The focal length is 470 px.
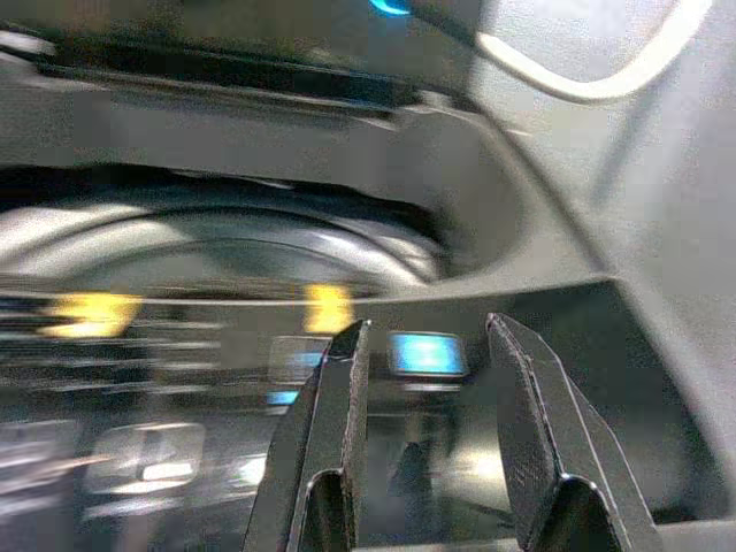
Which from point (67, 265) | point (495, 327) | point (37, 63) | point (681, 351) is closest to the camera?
point (495, 327)

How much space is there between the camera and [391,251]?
468 millimetres

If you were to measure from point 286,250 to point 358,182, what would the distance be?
0.372 feet

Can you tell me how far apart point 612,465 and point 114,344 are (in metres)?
0.14

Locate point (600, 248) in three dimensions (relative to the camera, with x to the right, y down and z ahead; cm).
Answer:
(11.4, -1.3, 23.1)

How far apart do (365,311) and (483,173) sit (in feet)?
0.69

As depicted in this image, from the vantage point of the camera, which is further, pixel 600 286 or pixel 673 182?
pixel 673 182

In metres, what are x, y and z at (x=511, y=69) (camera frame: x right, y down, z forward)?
(0.126, -0.186, 0.422)

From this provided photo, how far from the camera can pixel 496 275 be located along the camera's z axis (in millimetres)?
216

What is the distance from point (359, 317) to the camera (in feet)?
0.55

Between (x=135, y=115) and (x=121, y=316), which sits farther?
(x=135, y=115)

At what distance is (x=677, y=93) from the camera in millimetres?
601

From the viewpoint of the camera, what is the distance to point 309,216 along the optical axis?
492 mm

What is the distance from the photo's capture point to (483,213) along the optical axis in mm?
333

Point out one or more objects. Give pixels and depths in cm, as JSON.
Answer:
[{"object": "small lit blue display", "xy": [426, 353], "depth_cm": 16.1}]

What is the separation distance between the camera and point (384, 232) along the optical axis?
473mm

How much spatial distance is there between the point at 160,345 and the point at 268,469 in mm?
96

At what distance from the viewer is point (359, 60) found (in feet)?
1.32
